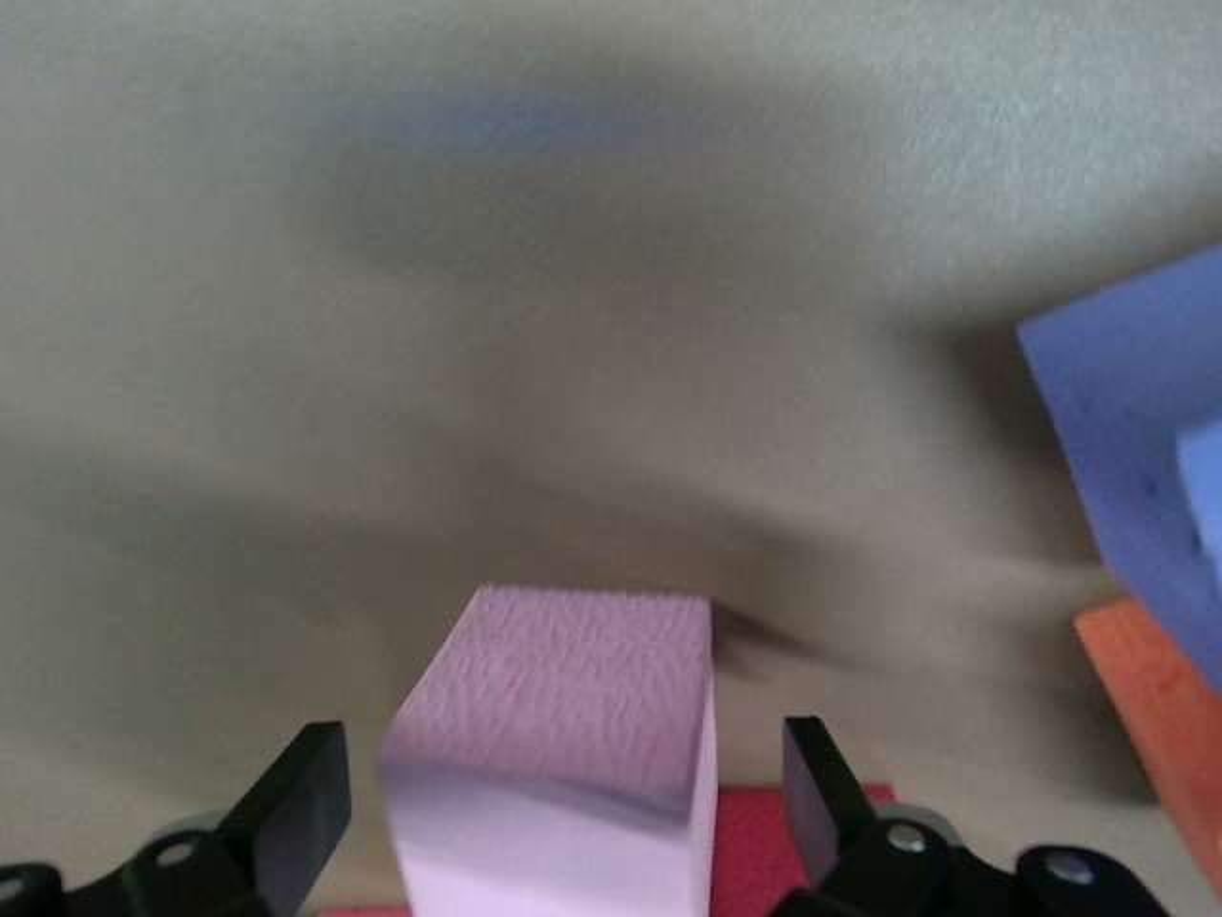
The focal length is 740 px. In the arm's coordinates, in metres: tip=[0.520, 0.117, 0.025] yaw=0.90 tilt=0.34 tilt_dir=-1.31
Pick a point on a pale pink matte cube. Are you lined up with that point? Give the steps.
Pale pink matte cube: at (554, 784)
Going straight down, the gripper lands at: (566, 730)
Gap right in the image ≈ 0.007 m
Gap up in the image ≈ 0.018 m, ignoring height (the point only appears below the landing spot because of the viewpoint)
Image right, in the arm's axes = (cos(yaw), sin(yaw)) = (cos(0.90), sin(0.90)) = (0.622, 0.783)
Image up, in the arm's axes = (-sin(yaw), cos(yaw)) = (-0.783, 0.622)
Move = gap right × image right + gap up × image up = 0.007 × (0.622, 0.783) + 0.018 × (-0.783, 0.622) = (-0.010, 0.017) m
New position = tip + move = (0.520, 0.117) + (-0.010, 0.017) = (0.510, 0.134) m
Length of the move = √((-0.010)² + 0.017²) = 0.01972 m
Lined up (within 0.02 m)? 0.01972 < 0.02, so yes
